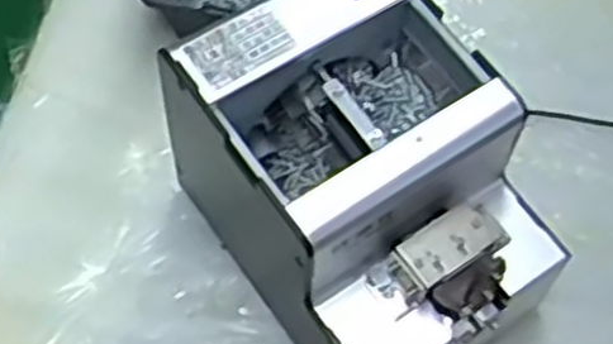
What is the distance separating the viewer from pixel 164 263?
560 mm

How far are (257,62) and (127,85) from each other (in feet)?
0.611

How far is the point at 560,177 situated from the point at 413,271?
0.546ft

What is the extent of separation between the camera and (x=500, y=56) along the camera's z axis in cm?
65.1

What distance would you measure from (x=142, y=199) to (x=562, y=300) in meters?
0.251

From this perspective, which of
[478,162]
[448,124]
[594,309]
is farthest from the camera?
[594,309]

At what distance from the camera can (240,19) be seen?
0.461m

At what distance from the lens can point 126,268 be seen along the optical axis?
0.557 m

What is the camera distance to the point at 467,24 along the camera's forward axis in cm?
65.7

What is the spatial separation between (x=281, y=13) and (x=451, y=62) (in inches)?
3.45

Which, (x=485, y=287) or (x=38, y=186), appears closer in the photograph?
(x=485, y=287)

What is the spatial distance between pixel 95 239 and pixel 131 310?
4.8 cm

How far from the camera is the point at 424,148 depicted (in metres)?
0.435

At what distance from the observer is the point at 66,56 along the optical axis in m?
0.618

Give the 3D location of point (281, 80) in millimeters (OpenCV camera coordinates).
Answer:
(-12, -45, 481)

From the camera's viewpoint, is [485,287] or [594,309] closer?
[485,287]

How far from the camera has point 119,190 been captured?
579 millimetres

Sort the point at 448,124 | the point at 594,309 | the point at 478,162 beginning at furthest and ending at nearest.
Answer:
the point at 594,309
the point at 478,162
the point at 448,124

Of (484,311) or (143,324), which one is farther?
(143,324)

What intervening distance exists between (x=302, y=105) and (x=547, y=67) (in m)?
0.210

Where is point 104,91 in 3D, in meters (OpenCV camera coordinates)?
(-0.125, -0.050, 0.610)

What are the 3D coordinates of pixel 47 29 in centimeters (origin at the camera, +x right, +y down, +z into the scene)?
(-16.4, -9.0, 62.9)

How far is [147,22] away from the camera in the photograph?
0.627 metres
